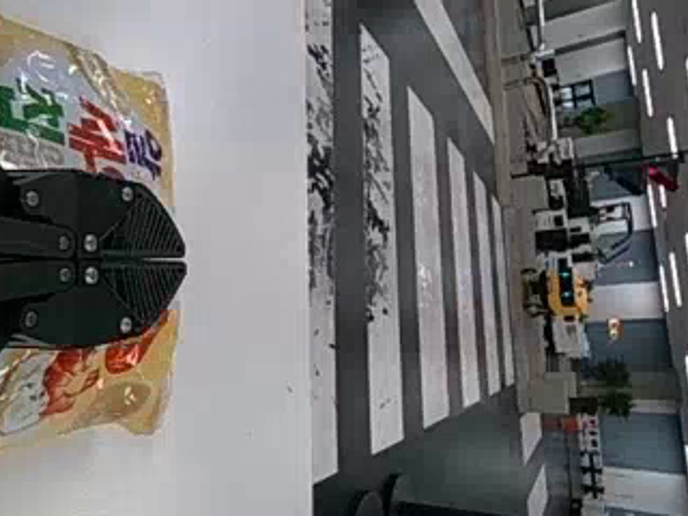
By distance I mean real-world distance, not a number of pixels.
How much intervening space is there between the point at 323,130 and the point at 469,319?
2.545 meters

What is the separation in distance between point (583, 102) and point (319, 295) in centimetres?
1220.7

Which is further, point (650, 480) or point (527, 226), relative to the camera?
point (650, 480)

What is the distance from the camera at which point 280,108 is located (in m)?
0.427

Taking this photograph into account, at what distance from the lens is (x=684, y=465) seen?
10670 mm

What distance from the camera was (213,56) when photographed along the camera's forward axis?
0.353 m

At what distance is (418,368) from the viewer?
2.830m

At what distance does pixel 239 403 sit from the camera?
1.110 feet

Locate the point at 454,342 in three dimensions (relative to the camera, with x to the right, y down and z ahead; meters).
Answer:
(0.838, 0.646, 3.578)

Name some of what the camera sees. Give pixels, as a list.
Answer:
- yellow bag [119, 106]

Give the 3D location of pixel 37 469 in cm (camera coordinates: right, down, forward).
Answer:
(-14.4, 9.9, 21.3)

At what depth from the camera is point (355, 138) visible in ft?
7.753

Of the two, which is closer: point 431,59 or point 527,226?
point 431,59

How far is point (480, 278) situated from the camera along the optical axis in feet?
14.955

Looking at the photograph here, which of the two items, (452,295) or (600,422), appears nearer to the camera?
(452,295)

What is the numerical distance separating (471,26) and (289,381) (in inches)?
243.37

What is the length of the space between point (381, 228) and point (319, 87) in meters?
0.832

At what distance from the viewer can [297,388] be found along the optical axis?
0.404 m
